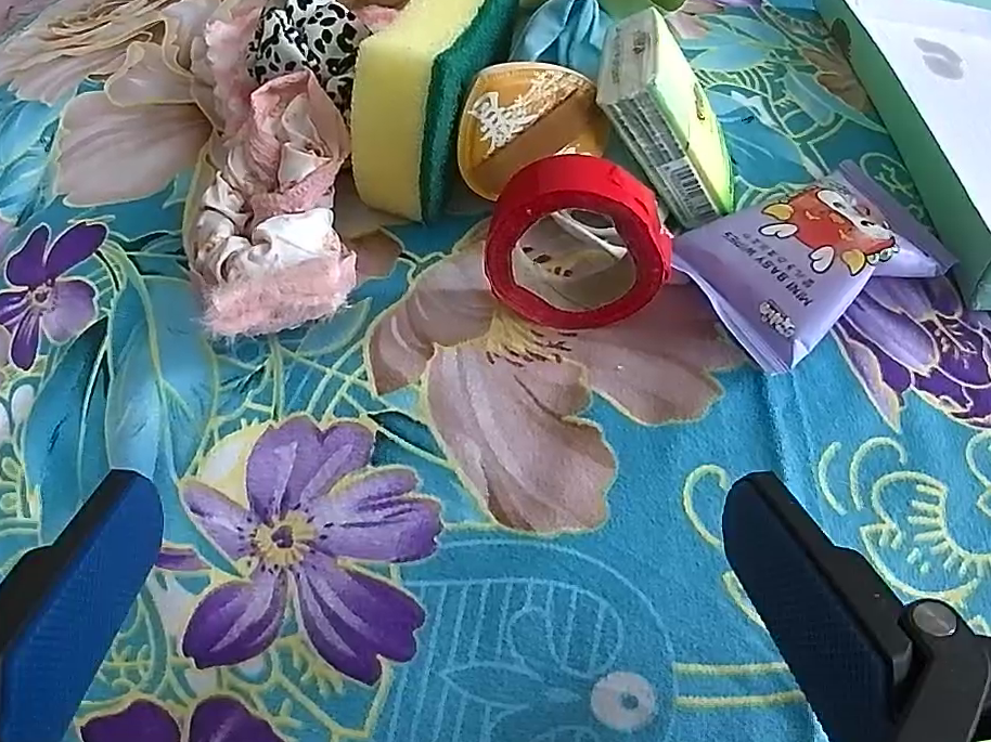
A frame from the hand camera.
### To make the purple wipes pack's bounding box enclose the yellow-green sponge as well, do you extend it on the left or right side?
left

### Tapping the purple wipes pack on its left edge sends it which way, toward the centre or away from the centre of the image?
away from the centre

